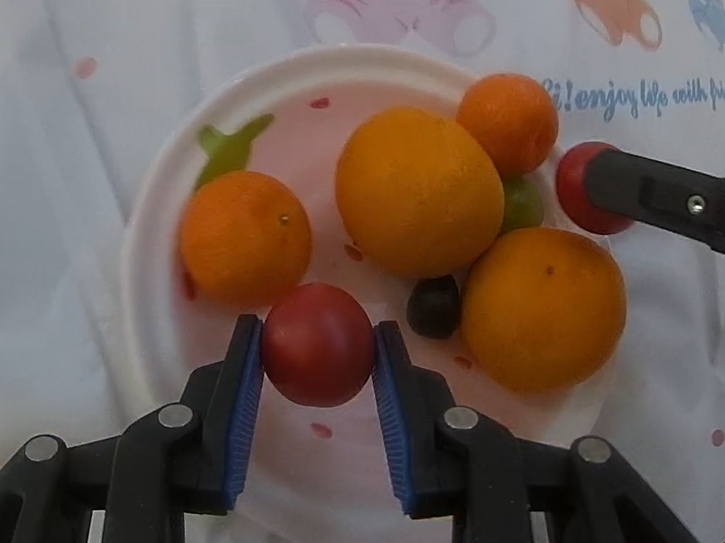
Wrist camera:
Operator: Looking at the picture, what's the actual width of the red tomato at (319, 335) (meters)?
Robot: 0.028 meters
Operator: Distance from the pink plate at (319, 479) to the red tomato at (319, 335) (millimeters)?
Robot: 69 millimeters
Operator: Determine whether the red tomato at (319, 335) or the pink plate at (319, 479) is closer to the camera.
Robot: The red tomato
